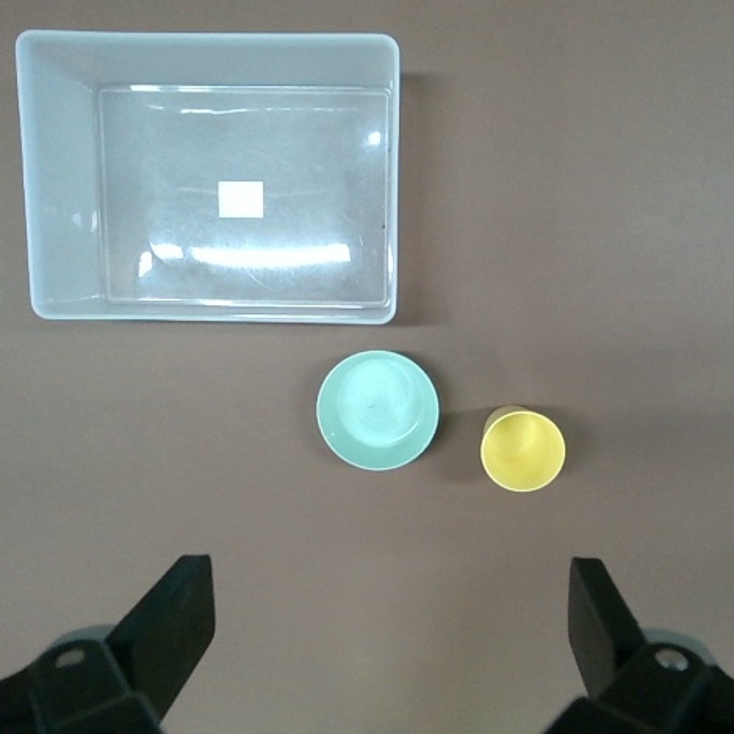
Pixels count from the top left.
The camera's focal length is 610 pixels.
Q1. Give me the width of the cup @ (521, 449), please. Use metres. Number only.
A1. 0.080

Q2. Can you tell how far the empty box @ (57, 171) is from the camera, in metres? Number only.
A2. 0.553

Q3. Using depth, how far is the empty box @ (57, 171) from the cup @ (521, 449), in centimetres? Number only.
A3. 51.1

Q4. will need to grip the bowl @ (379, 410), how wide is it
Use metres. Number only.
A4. 0.124

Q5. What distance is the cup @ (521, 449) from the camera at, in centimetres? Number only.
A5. 60.5

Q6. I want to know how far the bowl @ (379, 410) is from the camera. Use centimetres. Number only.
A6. 63.9

